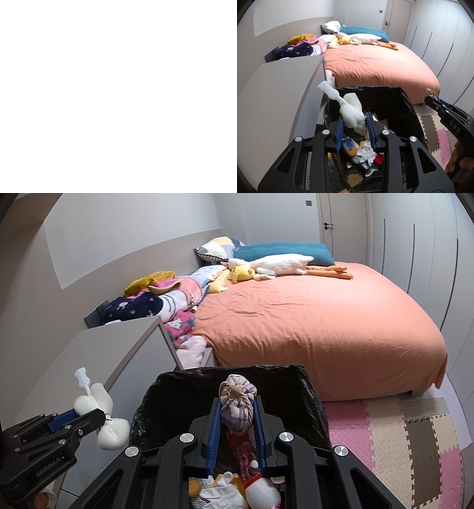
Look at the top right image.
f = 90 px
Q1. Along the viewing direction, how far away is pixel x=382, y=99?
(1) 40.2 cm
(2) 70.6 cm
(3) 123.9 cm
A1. (1) 40.2 cm

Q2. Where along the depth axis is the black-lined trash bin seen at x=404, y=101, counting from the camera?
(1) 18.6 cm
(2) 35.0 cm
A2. (2) 35.0 cm

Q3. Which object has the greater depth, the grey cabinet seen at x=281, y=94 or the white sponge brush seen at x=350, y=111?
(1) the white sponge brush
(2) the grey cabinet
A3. (2) the grey cabinet

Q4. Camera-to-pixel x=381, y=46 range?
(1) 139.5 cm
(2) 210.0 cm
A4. (1) 139.5 cm

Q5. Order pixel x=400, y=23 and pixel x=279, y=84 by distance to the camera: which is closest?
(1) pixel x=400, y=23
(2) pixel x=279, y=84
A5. (2) pixel x=279, y=84

